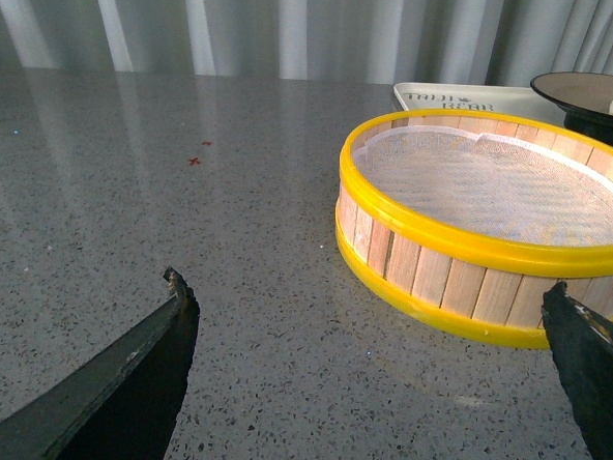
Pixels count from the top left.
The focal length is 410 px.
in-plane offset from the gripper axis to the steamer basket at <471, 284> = 7 centimetres right, then 7 centimetres down.
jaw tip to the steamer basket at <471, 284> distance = 14 centimetres.
